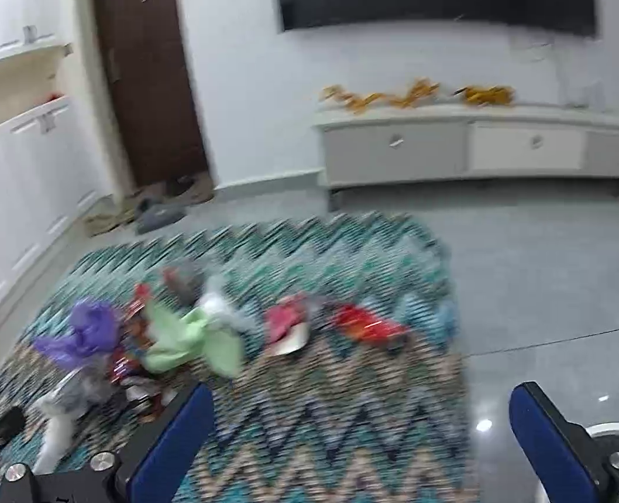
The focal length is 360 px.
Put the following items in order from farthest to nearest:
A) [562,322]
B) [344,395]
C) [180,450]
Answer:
[562,322] → [344,395] → [180,450]

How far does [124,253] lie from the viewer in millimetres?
556

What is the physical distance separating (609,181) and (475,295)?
1.397 meters

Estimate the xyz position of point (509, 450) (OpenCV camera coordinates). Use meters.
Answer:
(0.401, 0.406, 0.570)

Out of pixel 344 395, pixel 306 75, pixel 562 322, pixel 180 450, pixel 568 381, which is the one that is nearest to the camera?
pixel 180 450

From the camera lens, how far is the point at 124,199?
7.841 ft

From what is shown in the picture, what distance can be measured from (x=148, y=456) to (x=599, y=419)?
89.6 centimetres

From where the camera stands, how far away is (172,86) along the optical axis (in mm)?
2189

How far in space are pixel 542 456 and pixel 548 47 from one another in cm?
197.8

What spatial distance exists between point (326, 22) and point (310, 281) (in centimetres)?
143.3

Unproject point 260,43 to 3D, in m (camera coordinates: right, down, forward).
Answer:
(-0.263, -0.982, 1.489)

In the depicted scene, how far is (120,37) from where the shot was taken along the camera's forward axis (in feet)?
6.535

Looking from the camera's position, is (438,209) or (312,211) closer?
(438,209)

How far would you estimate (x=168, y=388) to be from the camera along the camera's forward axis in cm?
29.5

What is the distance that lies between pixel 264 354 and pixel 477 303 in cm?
83.8

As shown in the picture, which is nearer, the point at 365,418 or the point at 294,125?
the point at 365,418

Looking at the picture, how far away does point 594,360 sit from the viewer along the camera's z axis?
0.680 m

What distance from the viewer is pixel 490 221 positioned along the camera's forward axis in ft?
4.346

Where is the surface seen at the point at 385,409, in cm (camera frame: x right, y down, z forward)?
(5.3, 11.5, 24.1)

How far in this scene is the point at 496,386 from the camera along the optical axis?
71.4 centimetres

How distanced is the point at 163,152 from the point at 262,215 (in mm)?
1291

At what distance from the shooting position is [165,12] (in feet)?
6.233

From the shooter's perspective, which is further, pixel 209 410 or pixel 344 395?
pixel 344 395
